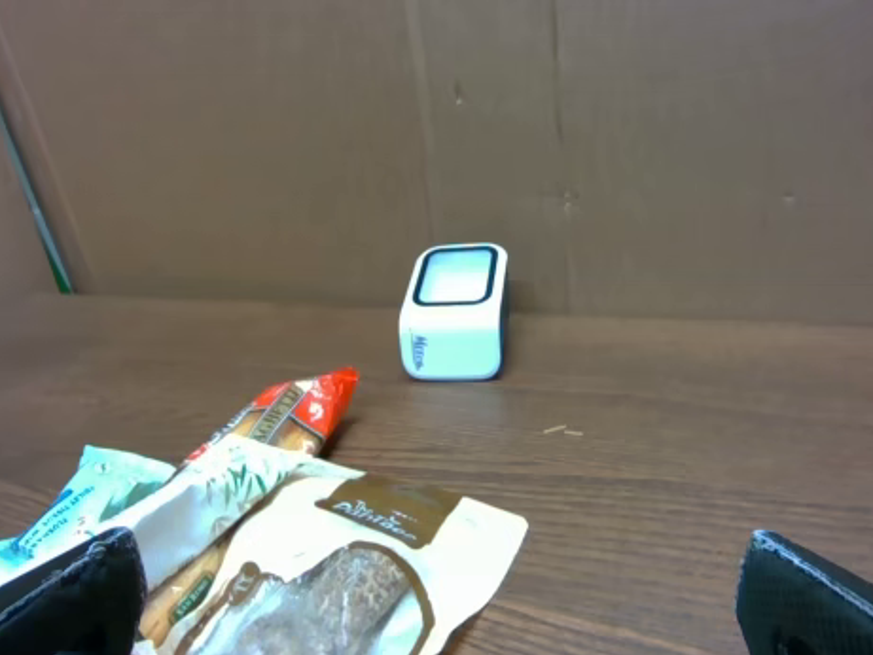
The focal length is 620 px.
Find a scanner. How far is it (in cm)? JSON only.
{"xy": [457, 313], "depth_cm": 52.6}
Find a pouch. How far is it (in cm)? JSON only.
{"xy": [334, 578], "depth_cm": 30.9}
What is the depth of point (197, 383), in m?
0.610
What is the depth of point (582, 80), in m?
0.547
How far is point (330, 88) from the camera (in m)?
0.658
